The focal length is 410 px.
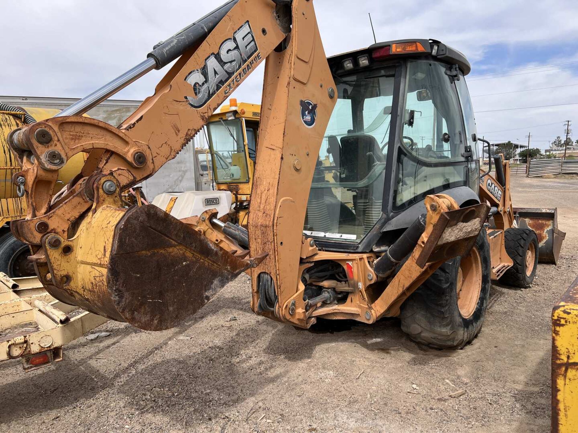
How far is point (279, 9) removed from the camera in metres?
2.72

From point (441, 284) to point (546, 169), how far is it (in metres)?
32.6

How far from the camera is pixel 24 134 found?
1.84 m

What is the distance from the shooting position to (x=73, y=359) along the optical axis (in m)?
3.52

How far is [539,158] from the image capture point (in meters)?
38.9

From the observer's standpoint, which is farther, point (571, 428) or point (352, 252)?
point (352, 252)

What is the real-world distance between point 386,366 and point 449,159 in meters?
1.83

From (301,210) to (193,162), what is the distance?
8641mm

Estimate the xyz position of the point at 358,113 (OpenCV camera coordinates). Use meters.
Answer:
(0.57, -0.84, 3.35)

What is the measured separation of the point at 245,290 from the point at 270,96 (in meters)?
3.20

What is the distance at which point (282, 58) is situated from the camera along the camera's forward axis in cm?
276

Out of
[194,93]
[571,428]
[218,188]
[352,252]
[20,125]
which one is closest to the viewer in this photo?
[571,428]

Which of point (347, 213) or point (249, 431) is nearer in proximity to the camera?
point (249, 431)

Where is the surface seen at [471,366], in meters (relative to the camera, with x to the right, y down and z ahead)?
(1.39, 1.14, 3.12)

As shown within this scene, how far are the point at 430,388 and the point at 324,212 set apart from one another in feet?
4.91

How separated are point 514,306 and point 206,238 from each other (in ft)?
12.6

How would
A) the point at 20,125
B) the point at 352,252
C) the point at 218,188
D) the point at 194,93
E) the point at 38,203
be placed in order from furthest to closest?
the point at 218,188 → the point at 20,125 → the point at 352,252 → the point at 194,93 → the point at 38,203

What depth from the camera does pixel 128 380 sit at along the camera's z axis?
308 cm

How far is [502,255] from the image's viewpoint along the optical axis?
484 cm

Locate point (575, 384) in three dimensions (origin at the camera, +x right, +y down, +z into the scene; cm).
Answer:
(111, 65, 159)

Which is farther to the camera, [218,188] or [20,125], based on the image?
[218,188]

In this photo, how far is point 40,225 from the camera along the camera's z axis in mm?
1937

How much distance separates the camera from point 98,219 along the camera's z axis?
1941 millimetres
